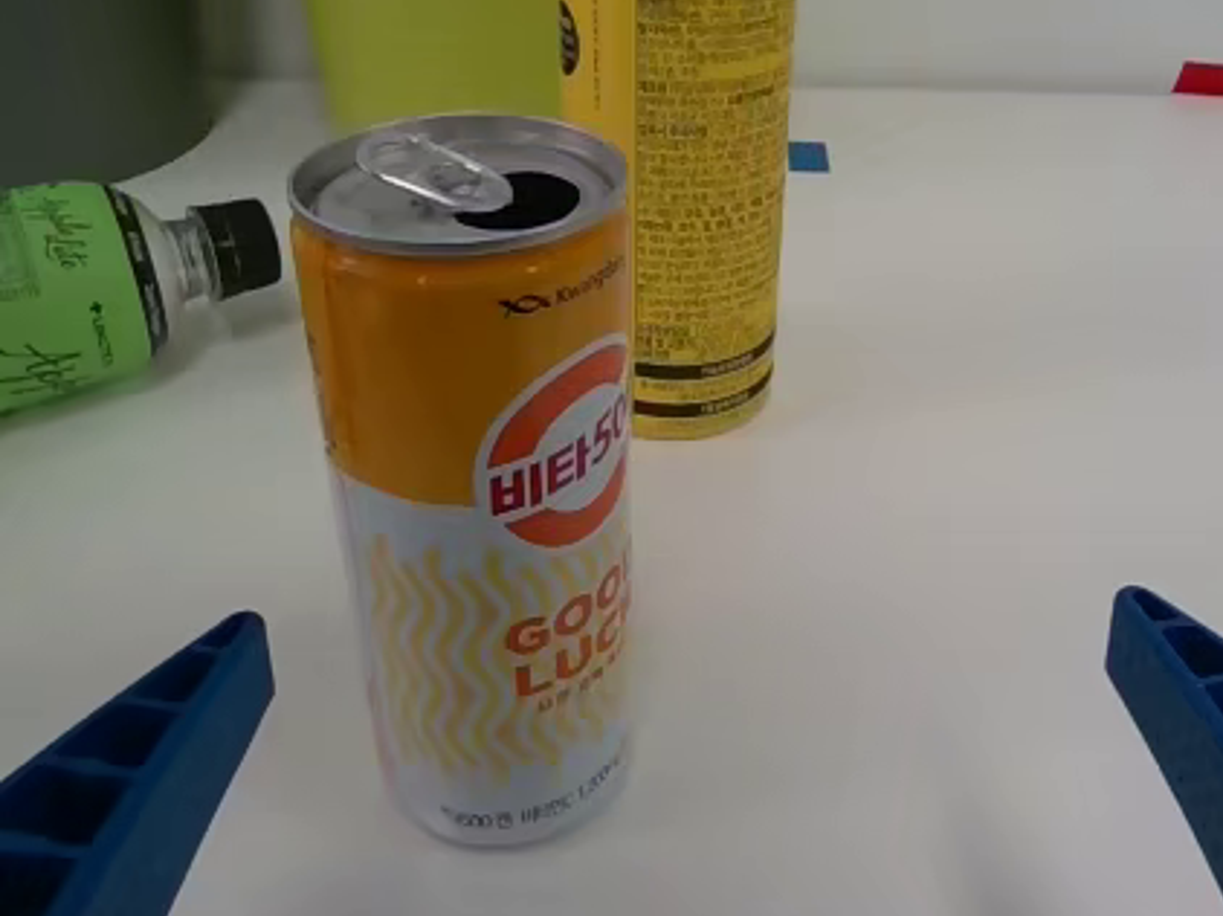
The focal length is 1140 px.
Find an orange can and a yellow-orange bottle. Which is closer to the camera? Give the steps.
Orange can: at (488, 485), depth ~ 17.5 cm
Yellow-orange bottle: at (676, 56), depth ~ 28.1 cm
Depths: 17.5 < 28.1
Closer to the camera: orange can
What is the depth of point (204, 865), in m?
0.218
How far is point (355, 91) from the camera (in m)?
0.473
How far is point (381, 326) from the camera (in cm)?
16.1
